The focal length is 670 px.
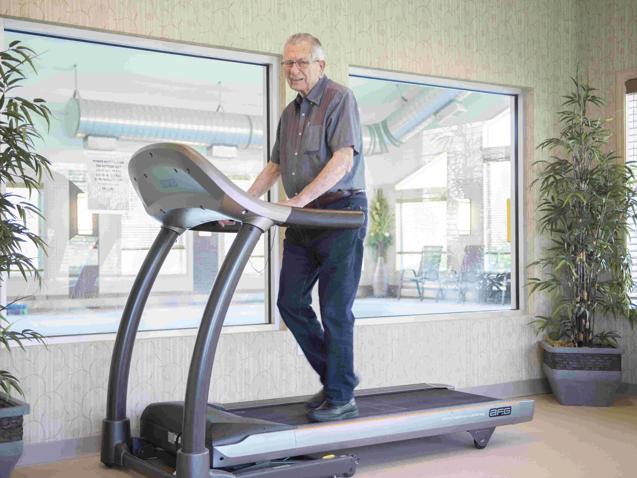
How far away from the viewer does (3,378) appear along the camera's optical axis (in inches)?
99.5

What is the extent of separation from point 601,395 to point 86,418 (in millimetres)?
2954

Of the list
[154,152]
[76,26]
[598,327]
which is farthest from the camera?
[598,327]

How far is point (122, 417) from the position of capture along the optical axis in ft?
8.71

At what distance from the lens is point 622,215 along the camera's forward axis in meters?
4.16

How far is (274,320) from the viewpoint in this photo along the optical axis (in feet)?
12.0

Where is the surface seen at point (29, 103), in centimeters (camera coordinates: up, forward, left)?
(52, 257, 112)

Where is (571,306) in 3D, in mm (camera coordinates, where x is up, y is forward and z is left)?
(-417, 4158, -1566)

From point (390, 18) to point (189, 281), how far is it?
6.33 feet

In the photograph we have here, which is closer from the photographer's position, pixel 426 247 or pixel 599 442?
pixel 599 442

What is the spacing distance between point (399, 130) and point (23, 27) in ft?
7.39

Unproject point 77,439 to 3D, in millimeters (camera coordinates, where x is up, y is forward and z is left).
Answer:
(-907, 3001, 1088)

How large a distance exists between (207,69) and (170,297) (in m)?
1.22

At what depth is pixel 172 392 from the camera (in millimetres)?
3243

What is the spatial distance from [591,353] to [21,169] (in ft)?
10.8

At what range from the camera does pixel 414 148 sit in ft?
14.1

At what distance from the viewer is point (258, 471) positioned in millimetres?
2376

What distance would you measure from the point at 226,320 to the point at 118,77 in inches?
53.7

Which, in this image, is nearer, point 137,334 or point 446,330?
point 137,334

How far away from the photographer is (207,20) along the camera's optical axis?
11.0 feet

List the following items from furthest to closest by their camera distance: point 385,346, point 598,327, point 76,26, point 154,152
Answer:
point 598,327
point 385,346
point 76,26
point 154,152

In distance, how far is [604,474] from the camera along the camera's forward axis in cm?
271

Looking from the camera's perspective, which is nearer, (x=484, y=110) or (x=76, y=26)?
(x=76, y=26)
